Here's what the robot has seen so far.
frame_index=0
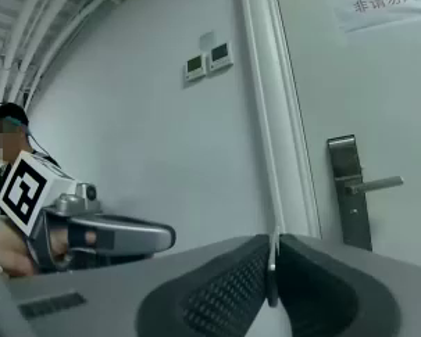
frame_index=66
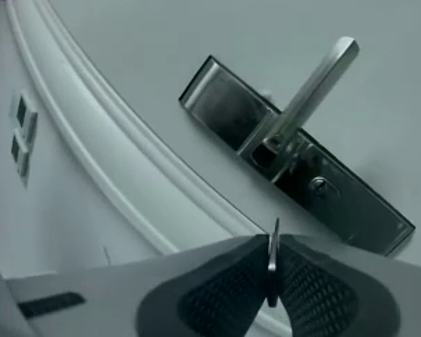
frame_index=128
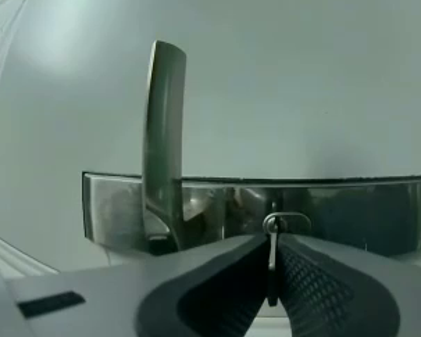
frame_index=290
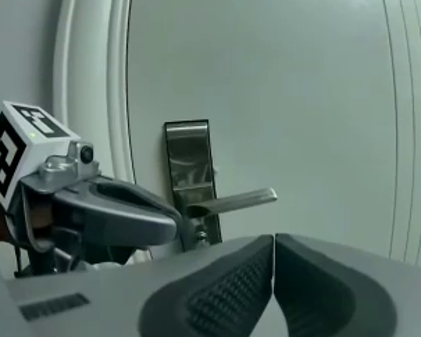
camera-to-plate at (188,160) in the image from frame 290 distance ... 0.345 m
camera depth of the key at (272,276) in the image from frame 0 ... 0.103 m
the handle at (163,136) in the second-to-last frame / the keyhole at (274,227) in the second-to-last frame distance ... 0.104 m
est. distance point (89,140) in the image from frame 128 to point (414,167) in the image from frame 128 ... 0.323 m
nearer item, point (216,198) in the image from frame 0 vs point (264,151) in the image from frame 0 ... point (264,151) in the image from frame 0
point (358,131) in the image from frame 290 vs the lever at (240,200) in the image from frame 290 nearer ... the lever at (240,200) in the image from frame 290
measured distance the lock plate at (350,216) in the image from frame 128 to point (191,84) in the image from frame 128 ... 0.180 m
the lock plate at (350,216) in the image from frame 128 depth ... 0.138 m
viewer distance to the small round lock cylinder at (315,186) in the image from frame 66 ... 0.206 m
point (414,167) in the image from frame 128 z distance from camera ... 0.127 m
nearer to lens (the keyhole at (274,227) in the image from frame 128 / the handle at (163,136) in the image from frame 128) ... the handle
